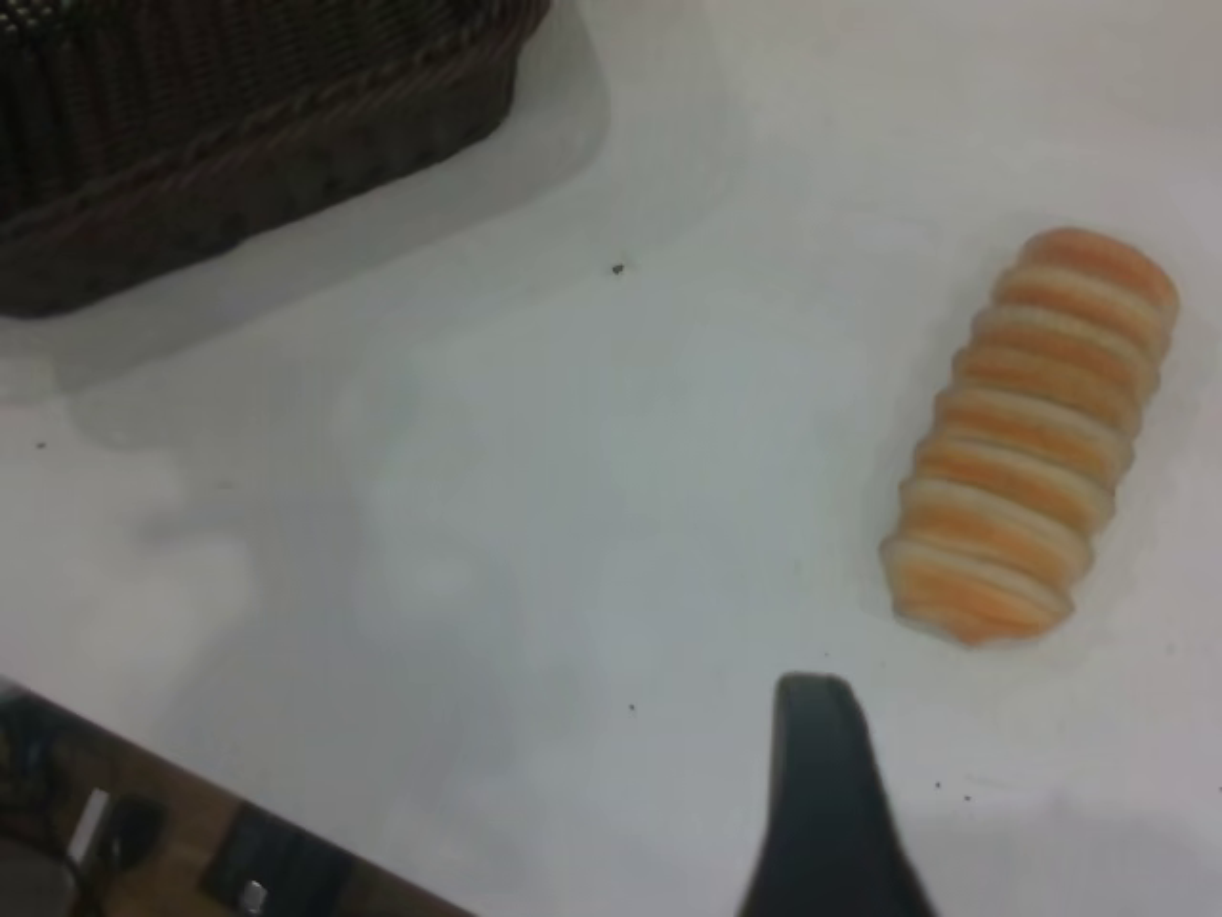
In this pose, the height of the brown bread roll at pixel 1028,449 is 44 mm.
